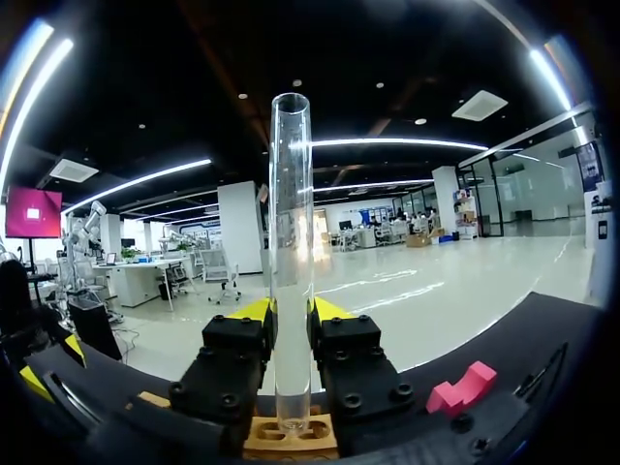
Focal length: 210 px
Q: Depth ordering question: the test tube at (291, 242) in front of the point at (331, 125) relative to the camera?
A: Yes.
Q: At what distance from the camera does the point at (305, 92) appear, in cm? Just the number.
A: 239.5
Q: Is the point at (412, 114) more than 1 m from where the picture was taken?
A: Yes.
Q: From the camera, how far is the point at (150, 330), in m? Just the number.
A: 1.731
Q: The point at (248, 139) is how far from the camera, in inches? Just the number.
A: 127.6
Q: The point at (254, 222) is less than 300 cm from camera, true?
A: No.
